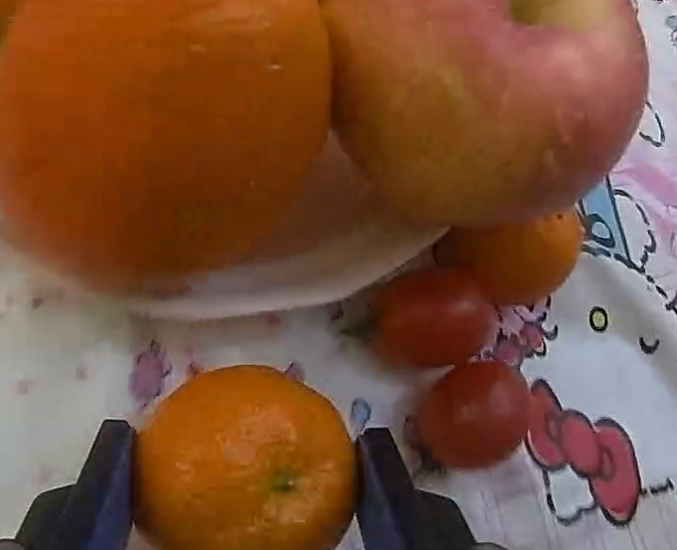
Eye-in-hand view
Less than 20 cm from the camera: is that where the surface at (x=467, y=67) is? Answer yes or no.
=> Yes
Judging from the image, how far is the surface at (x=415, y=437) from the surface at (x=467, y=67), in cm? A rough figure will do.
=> The direct distance between the surface at (x=415, y=437) and the surface at (x=467, y=67) works out to 11 cm.
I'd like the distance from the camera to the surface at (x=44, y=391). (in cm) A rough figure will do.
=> In this image, the depth of the surface at (x=44, y=391) is roughly 14 cm.
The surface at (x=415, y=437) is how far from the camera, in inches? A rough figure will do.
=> The surface at (x=415, y=437) sits 7 in from the camera.
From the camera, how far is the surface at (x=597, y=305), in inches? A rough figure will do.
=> Along the camera's viewing axis, the surface at (x=597, y=305) is 8 in out.
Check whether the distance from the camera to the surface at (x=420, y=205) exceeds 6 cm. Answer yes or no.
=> Yes
